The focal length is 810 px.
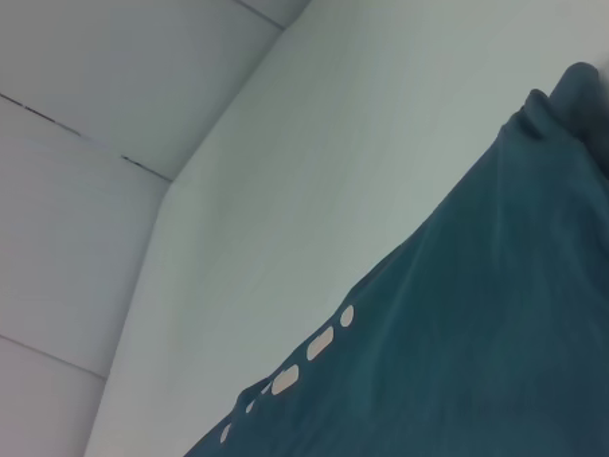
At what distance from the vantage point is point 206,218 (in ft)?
3.421

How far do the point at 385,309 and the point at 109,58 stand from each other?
0.842m

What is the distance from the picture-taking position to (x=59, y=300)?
3.809ft

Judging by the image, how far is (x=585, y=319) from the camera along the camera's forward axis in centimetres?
31.8

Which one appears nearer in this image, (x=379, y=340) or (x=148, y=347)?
(x=379, y=340)

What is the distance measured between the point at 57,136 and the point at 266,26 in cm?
39.8

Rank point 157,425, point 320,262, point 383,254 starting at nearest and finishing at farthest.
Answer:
point 383,254 → point 320,262 → point 157,425

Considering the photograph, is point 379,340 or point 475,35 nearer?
point 379,340

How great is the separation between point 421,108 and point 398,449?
284 mm

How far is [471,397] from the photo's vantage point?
355 millimetres

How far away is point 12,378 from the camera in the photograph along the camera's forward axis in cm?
106.7

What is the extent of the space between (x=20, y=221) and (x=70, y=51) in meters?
0.256

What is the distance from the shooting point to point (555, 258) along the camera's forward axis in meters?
0.344

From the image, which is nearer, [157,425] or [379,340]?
[379,340]

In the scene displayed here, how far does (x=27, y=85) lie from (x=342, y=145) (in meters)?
0.687

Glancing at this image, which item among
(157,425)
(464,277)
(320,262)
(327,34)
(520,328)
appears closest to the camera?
(520,328)

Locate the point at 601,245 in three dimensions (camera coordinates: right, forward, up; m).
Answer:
(0.118, 0.329, -0.007)

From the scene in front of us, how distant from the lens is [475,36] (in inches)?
22.37

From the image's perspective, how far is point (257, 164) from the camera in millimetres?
942

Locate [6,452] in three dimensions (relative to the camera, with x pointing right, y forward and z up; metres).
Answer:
(-0.367, 1.013, -0.275)

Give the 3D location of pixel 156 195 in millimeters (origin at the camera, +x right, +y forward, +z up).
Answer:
(-247, 1353, 55)

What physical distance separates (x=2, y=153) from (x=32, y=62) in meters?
0.145

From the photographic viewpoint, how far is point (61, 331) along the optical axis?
113.7 cm
